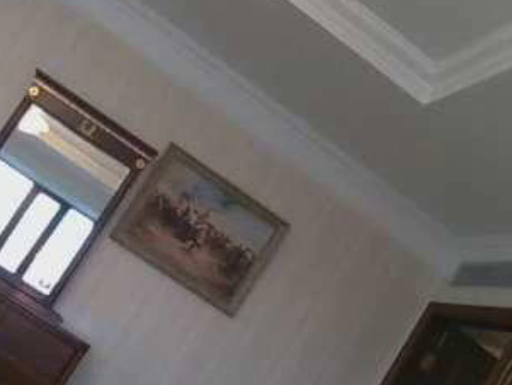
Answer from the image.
Operator: More than 0.5m wide: is that true of the framed painting? Reply YES or NO.
Robot: YES
Operator: Say the depth of the framed painting. In m, please.
Robot: 3.56
